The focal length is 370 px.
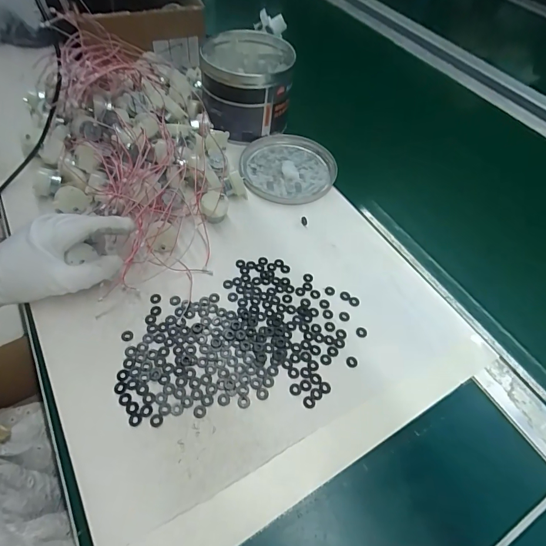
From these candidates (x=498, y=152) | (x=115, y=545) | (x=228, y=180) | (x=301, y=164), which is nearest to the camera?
(x=115, y=545)

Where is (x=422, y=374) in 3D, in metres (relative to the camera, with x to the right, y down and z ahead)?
(0.140, 0.095, 0.354)

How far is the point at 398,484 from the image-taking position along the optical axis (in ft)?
0.980

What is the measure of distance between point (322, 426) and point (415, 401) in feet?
0.294

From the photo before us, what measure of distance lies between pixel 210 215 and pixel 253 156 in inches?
5.55

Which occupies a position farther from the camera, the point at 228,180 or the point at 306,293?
the point at 228,180

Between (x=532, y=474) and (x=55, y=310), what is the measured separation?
1.459 ft

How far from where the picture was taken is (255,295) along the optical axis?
0.383 meters

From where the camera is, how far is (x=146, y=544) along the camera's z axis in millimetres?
257

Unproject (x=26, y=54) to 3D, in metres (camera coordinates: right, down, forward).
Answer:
(-0.421, -0.373, 0.594)

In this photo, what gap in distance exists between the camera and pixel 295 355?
349 millimetres

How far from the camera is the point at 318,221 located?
17.80 inches

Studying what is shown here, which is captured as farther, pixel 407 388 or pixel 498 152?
pixel 498 152

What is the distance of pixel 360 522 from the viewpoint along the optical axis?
28.1 cm

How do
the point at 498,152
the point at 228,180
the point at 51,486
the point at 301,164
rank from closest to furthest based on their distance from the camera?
1. the point at 51,486
2. the point at 228,180
3. the point at 301,164
4. the point at 498,152

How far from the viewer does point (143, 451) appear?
288mm

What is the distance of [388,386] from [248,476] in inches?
5.81

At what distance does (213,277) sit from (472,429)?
279mm

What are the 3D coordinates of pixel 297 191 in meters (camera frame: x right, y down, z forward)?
(0.031, -0.108, 0.484)

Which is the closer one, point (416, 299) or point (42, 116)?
point (416, 299)

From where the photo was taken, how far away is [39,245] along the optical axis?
1.058 ft

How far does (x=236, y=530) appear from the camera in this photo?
26.6 centimetres

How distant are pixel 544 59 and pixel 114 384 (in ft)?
4.297
